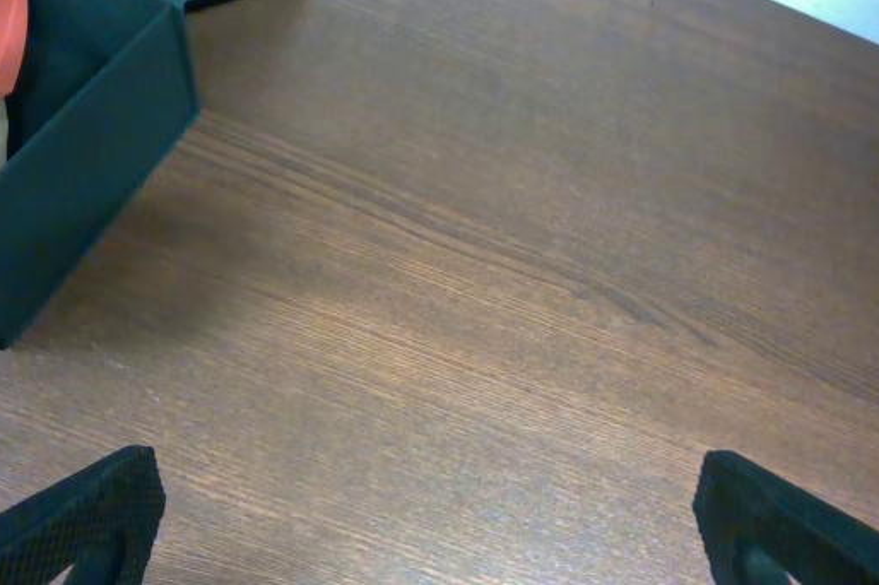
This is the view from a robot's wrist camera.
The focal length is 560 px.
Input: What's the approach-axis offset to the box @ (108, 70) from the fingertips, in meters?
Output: 0.204
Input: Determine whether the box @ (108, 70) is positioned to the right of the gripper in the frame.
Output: no
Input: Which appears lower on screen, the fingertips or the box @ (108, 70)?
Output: the fingertips
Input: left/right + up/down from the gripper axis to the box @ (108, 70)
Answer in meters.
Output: 0.152 to the left and 0.051 up
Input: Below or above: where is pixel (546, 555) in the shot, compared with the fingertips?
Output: below
